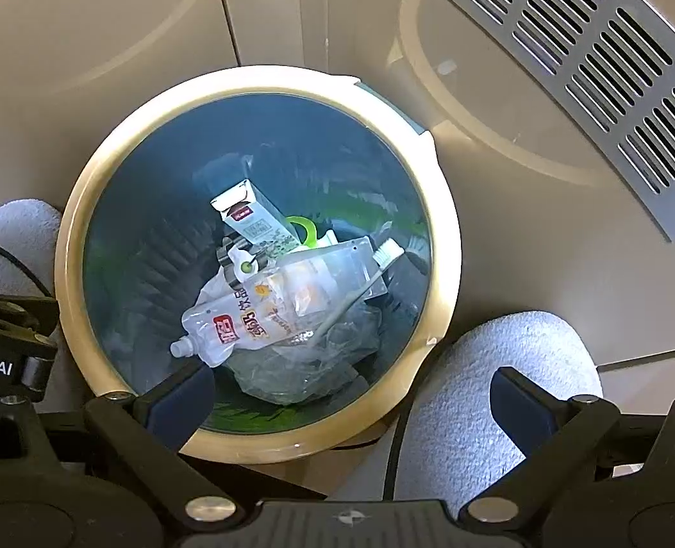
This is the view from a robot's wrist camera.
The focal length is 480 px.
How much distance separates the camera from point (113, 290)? It's about 37.2 cm away.
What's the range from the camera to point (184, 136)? Roughly 38.4 cm from the viewpoint.
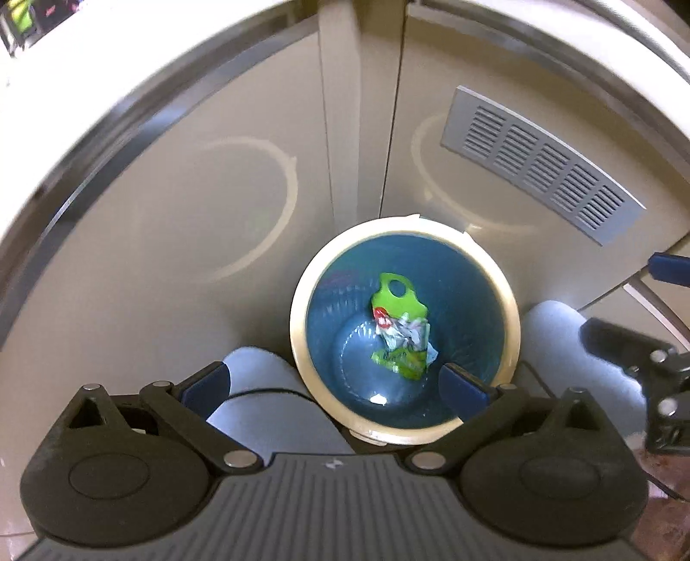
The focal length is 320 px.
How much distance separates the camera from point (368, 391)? It's about 58.8 cm away.
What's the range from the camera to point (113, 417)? Roughly 6.6 cm from the viewpoint.
